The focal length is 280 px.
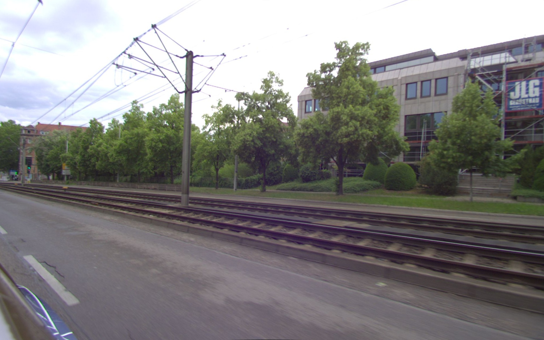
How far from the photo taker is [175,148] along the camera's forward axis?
1439 inches

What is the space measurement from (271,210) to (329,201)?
854 centimetres

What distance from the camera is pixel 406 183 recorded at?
23.8 meters

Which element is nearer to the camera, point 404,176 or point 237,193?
point 404,176

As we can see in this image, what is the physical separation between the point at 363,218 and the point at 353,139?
26.1 ft

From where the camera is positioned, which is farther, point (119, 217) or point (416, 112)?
point (416, 112)

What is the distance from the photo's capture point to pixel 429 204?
16617 millimetres

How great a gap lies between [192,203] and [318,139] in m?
9.94

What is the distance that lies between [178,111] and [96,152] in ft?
70.9

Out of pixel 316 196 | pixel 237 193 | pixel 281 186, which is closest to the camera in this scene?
pixel 316 196

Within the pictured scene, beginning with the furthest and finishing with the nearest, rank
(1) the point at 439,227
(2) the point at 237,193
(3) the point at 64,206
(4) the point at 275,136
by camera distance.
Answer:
(2) the point at 237,193
(4) the point at 275,136
(3) the point at 64,206
(1) the point at 439,227

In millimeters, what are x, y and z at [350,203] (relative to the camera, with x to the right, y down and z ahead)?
(5539, 2259, 18977)

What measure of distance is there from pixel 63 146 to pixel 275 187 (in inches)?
2520

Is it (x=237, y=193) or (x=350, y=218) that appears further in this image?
(x=237, y=193)

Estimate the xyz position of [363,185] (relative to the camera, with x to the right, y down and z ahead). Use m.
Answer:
(9.07, 1.50, 26.72)

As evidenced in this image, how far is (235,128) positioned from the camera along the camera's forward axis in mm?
27604

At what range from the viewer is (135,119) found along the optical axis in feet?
148

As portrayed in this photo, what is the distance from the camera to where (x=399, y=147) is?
19738mm

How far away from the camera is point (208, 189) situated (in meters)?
37.7

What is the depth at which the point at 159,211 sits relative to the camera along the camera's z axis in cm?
1255

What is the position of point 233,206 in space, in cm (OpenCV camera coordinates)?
(-178, 193, 1479)

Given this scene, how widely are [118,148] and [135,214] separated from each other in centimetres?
3589

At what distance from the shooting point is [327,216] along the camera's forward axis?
11213 mm
